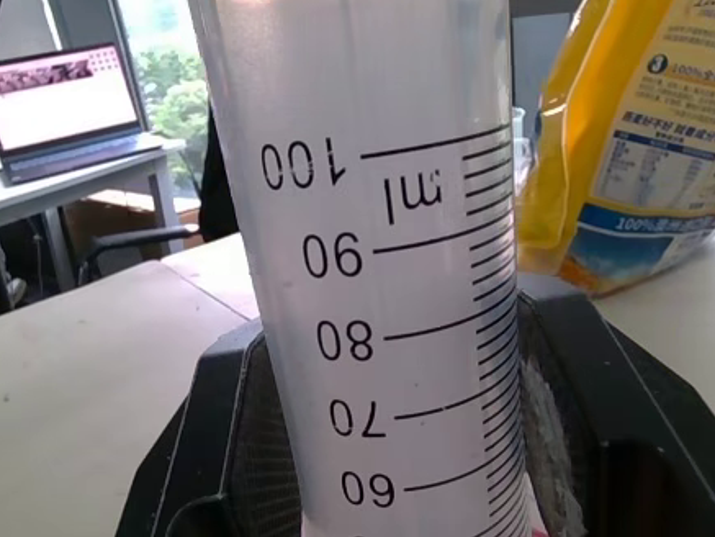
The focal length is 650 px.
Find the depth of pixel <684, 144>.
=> 13.5 inches
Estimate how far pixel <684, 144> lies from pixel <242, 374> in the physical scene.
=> 13.1 inches
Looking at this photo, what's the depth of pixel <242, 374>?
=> 3.0 inches
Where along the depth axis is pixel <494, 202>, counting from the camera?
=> 2.9 inches
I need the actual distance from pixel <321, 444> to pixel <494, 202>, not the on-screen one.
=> 1.4 inches
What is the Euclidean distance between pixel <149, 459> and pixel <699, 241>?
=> 16.5 inches
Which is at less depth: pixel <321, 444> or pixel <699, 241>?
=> Pixel <321, 444>
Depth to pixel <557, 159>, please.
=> 14.5 inches
